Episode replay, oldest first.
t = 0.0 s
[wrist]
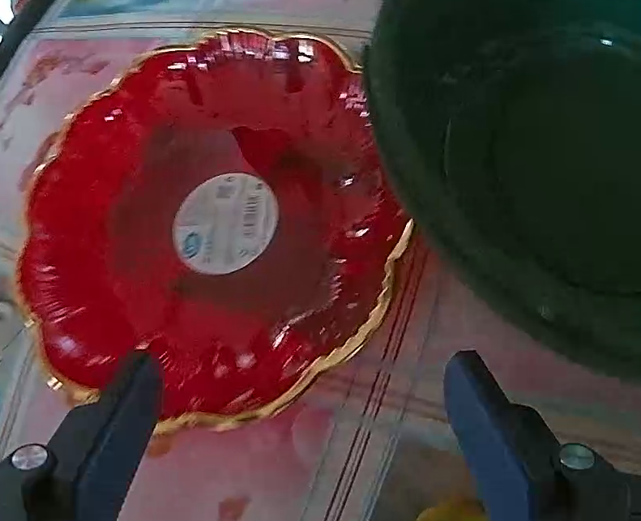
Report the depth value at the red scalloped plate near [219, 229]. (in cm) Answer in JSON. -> {"result_cm": 19.4}
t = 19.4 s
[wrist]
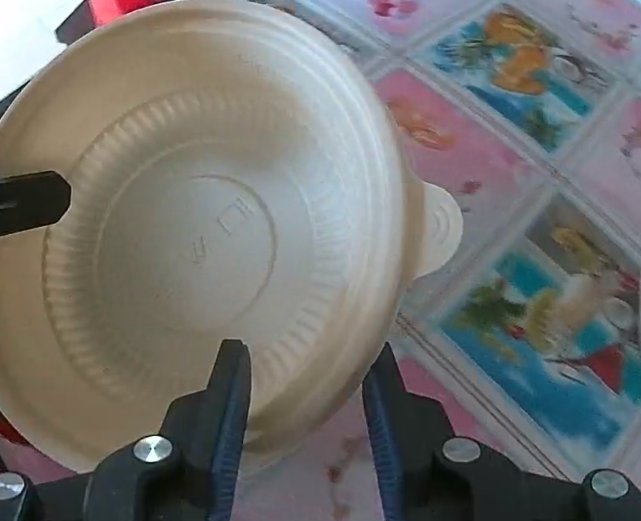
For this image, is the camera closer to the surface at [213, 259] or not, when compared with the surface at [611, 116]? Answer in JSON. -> {"result": true}
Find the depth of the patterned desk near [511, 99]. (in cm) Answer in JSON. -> {"result_cm": 33.1}
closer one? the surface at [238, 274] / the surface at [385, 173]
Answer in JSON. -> {"result": "surface at [385, 173]"}
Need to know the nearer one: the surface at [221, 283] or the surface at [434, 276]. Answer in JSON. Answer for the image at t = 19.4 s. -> {"result": "surface at [221, 283]"}
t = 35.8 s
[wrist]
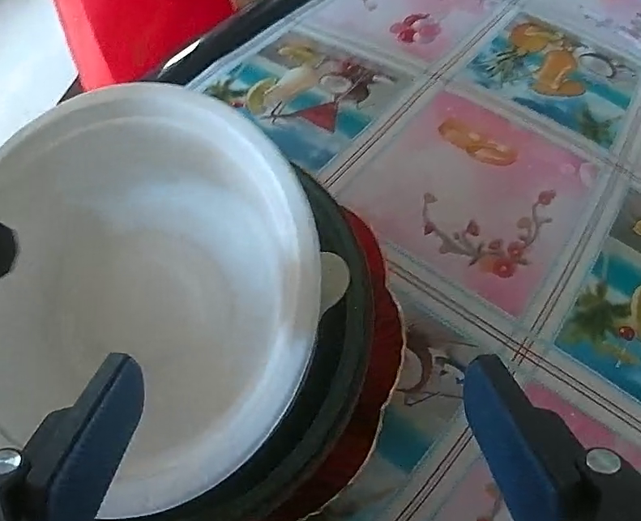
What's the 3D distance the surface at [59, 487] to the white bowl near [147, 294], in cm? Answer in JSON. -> {"result_cm": 13.3}
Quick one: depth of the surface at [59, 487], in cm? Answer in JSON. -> {"result_cm": 6.9}
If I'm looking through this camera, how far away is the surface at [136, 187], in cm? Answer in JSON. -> {"result_cm": 19.2}
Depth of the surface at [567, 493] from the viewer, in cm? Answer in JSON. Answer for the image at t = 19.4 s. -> {"result_cm": 7.0}
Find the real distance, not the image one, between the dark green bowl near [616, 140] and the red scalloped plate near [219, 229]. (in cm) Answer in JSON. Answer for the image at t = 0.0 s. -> {"result_cm": 16.1}
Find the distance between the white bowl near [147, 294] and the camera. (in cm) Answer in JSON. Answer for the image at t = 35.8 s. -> {"result_cm": 19.7}
